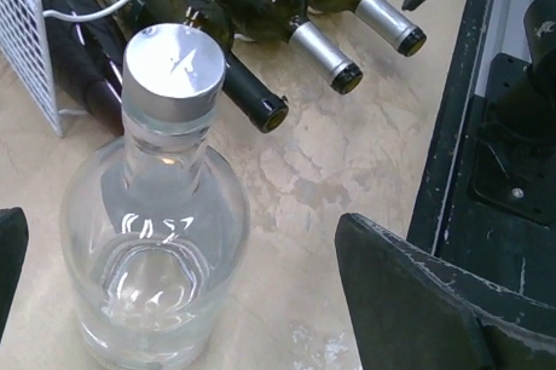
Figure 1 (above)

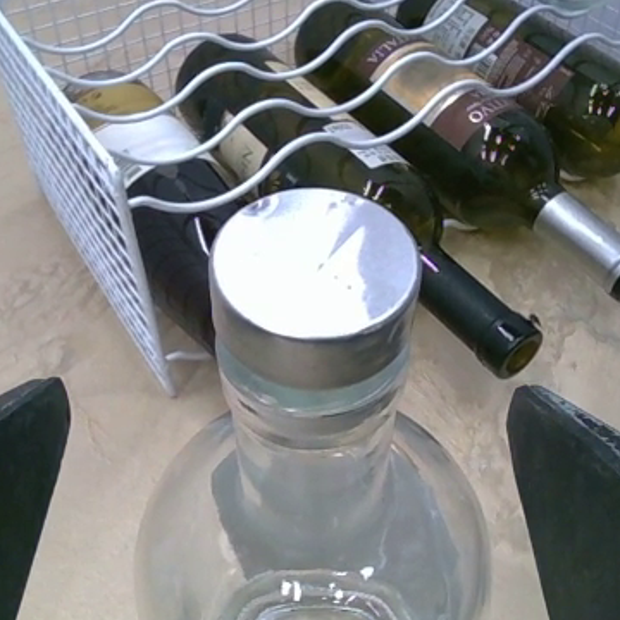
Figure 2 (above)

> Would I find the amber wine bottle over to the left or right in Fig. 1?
left
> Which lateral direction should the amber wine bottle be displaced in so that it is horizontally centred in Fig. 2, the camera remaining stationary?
left
